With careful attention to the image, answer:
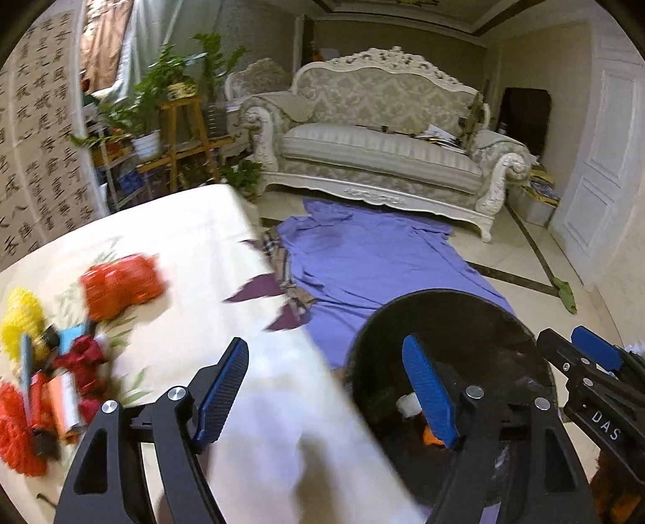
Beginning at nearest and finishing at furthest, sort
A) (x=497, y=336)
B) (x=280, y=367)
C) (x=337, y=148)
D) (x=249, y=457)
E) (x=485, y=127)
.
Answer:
(x=249, y=457), (x=280, y=367), (x=497, y=336), (x=337, y=148), (x=485, y=127)

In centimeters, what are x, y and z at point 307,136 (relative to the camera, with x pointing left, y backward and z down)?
(9.2, -142.9, -76.5)

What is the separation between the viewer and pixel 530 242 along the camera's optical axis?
1.58 meters

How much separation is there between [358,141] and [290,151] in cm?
42.8

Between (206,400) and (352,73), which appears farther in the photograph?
(352,73)

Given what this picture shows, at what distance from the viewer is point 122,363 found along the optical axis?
13.7 centimetres

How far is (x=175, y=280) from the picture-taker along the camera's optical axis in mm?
208

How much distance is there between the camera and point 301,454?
0.11 m

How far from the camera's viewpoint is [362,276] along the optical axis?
1131 millimetres

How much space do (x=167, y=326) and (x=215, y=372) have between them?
0.12 m

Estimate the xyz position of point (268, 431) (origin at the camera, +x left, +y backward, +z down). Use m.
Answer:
(0.031, -0.120, 0.095)

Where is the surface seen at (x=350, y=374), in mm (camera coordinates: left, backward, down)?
(-26, -220, 104)

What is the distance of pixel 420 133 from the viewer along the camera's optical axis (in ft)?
5.53

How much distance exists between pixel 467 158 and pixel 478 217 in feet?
1.26

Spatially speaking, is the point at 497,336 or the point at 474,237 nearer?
the point at 497,336

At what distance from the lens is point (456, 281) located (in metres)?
1.15

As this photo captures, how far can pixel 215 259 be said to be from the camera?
0.23m

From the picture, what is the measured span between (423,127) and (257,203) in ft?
4.50

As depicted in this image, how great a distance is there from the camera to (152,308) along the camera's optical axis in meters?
0.18

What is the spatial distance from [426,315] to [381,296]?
0.75 meters

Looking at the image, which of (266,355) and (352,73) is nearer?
(266,355)

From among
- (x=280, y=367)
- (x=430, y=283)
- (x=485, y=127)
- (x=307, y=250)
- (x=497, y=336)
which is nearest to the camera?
(x=280, y=367)

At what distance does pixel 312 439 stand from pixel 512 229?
223.8 cm
